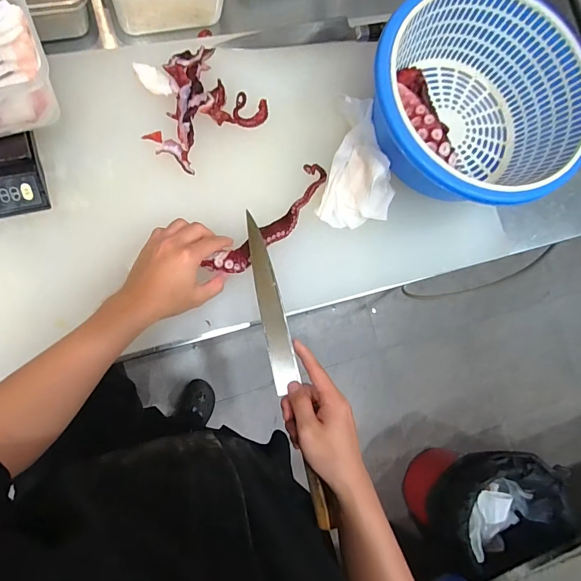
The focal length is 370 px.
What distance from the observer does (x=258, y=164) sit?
0.502 meters

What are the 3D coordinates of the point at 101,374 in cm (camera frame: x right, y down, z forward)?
(-19.3, 8.6, 35.3)

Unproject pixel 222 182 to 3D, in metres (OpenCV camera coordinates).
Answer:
(-0.092, -0.140, 0.484)

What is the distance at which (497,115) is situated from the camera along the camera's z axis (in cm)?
59.7

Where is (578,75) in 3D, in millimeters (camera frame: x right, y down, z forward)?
(352, -266, 528)

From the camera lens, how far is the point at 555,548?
113.7 cm

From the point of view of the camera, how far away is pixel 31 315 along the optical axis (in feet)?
1.343

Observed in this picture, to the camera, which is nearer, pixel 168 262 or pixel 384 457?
pixel 168 262

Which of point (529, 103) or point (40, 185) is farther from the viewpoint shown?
point (529, 103)

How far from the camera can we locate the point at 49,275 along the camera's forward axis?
1.370 feet

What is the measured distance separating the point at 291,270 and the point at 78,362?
30.1 cm

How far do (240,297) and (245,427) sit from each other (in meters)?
0.894

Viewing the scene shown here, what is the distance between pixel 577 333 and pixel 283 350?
178.1cm

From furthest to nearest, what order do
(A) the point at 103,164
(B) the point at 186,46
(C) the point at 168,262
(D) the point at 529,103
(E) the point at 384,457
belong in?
(E) the point at 384,457, (D) the point at 529,103, (B) the point at 186,46, (A) the point at 103,164, (C) the point at 168,262

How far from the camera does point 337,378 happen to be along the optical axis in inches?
56.16

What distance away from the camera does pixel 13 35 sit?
0.381 metres

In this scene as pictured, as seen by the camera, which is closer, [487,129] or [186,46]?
[186,46]

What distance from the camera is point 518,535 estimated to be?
125.3 cm

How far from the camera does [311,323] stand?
1.384m

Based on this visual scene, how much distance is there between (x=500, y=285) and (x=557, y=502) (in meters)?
0.719

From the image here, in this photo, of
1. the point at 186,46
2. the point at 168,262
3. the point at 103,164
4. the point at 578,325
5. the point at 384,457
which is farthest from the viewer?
the point at 578,325

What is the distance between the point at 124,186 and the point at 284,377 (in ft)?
1.021

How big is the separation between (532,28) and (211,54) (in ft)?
1.360
